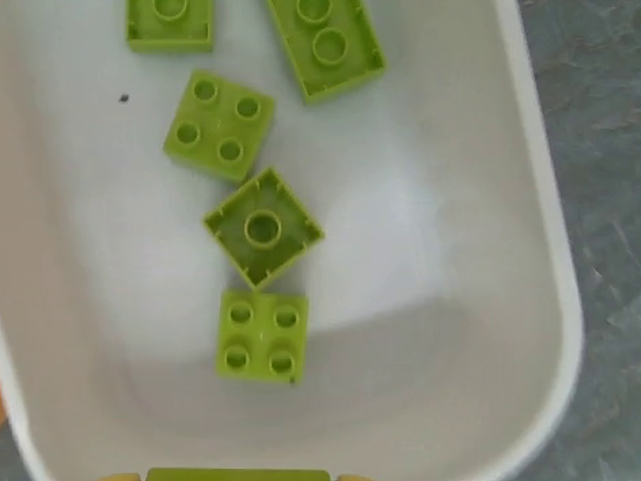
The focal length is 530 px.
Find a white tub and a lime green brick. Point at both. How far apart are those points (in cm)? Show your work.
White tub: pixel (444, 347), depth ≈ 20.3 cm
Lime green brick: pixel (262, 326), depth ≈ 19.0 cm
Difference across the image ≈ 7.1 cm
Depth difference = 20.3 − 19.0 = 1.3 cm
Total distance = √(difference across the image² + depth difference²) = √(7.1² + 1.3²) = 7.2 cm
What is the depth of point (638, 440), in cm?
21.2
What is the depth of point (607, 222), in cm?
20.8
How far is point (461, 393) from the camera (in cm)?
18.0
